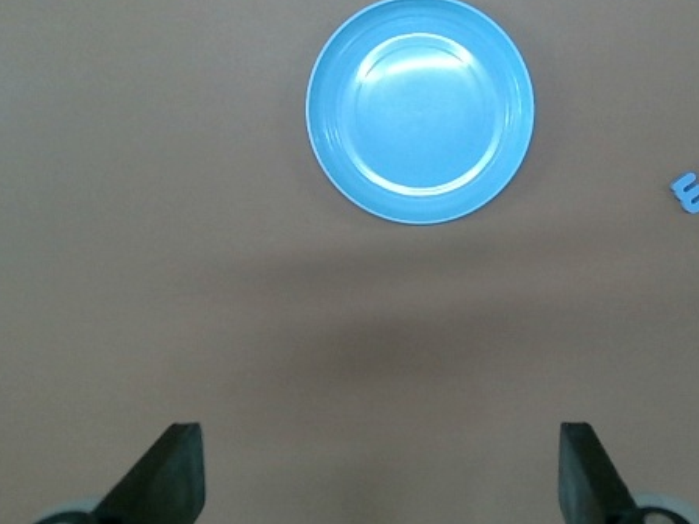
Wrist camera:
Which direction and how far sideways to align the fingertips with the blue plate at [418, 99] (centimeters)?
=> right: 0.7
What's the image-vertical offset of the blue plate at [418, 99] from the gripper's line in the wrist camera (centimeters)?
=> up: 12.6
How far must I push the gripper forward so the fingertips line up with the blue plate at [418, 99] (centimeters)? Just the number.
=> 38.7
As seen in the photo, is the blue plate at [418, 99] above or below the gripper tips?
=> above
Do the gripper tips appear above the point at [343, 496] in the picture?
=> yes
